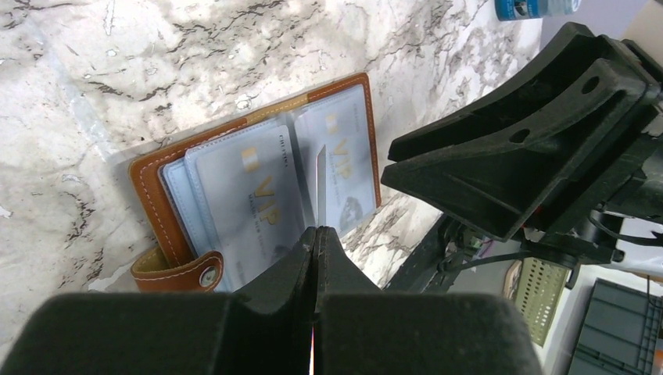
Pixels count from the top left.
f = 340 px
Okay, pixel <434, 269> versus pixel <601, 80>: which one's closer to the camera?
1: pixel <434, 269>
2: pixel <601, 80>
2

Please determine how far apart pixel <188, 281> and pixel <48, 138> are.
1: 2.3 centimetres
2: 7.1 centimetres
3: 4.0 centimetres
2

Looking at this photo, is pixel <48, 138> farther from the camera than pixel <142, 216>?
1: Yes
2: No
2

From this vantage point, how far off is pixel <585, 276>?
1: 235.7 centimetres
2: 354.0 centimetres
1

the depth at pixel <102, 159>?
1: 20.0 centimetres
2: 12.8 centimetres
2

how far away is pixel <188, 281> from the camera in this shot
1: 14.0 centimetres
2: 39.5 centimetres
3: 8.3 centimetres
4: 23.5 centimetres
1

